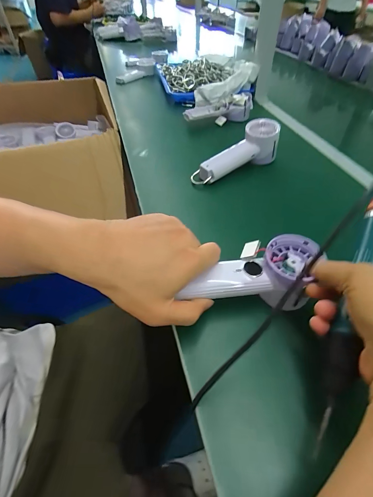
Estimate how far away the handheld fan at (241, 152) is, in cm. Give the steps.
Edge pixels: (194, 184), (270, 118)
True span ~ 18.4 cm
Span in pixels = sqrt((270 - 194)**2 + (184 - 118)**2) = 101 px
Focal length ~ 260 px
Depth = focal length * true span / span in pixels = 260 * 18.4 / 101 = 47.4 cm
